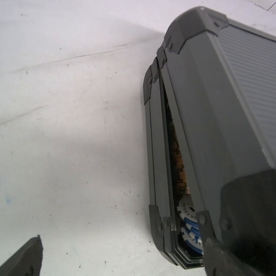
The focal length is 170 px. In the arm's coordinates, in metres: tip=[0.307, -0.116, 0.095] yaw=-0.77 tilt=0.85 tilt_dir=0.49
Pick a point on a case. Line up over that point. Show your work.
Case: at (262, 99)
Where the gripper would land: (89, 229)
Offset right in the picture ~ 0.107 m
Offset up in the picture ~ 0.090 m
Picture right, in the arm's axes = (cos(yaw), sin(yaw)) = (cos(-0.77), sin(-0.77)) = (0.718, -0.696)
Picture up, in the arm's axes = (-sin(yaw), cos(yaw)) = (0.696, 0.718)
Move = offset right * picture right + offset up * picture up = 0.107 * (0.718, -0.696) + 0.090 * (0.696, 0.718) = (0.139, -0.010) m
Target = tip + move = (0.307, -0.116) + (0.139, -0.010) = (0.446, -0.126) m
Length of the move = sqrt(0.139**2 + (-0.010)**2) = 0.139 m
Lined up already (within 0.02 m)? 0.139 >= 0.02, so no
